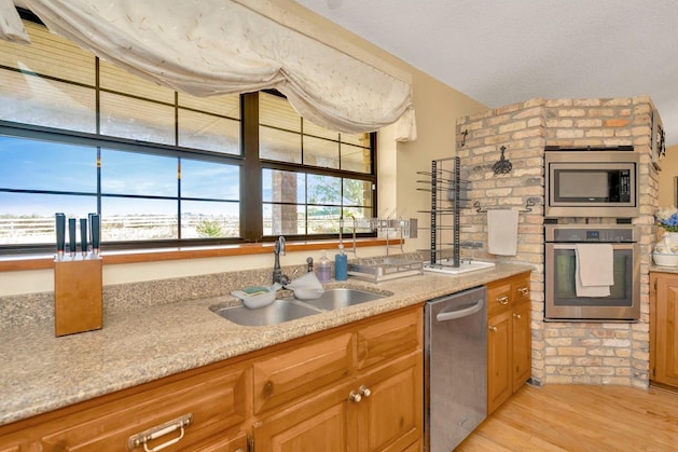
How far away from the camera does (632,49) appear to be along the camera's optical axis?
2434 mm

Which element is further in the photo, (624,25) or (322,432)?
(624,25)

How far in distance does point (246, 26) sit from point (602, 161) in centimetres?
261

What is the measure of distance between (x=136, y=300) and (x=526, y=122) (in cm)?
282

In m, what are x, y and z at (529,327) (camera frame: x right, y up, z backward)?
(1.45, -0.77, -2.51)

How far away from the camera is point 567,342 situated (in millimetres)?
2532

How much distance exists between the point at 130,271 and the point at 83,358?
1.80 feet

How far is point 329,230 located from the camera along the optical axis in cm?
231

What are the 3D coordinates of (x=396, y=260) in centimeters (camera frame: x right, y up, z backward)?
(40, -24, -233)

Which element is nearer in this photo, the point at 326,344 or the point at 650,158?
the point at 326,344

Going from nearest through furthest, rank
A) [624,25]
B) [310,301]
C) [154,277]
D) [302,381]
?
[302,381], [154,277], [310,301], [624,25]

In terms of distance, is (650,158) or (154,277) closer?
(154,277)

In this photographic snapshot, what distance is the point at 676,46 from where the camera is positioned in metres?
2.43

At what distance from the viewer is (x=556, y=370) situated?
2538 millimetres

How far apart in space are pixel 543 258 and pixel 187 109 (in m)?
2.63

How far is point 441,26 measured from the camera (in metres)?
2.13

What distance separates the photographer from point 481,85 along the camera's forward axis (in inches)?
118

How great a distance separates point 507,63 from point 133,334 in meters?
2.97

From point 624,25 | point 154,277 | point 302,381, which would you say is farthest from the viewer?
point 624,25

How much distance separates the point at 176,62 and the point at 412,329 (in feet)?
4.89

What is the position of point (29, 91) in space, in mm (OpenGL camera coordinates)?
(-1191, 519, -1282)

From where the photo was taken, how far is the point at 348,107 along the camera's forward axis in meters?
1.94

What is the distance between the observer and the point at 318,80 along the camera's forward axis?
71.6 inches
